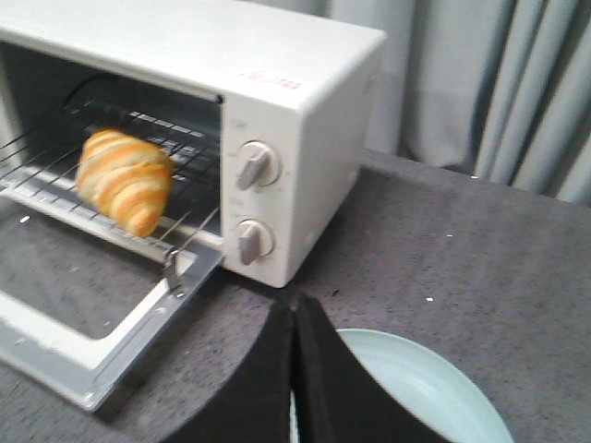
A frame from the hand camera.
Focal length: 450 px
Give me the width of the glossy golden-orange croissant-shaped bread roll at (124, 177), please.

It's about 8.2cm across.

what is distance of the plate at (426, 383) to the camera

36.0cm or so.

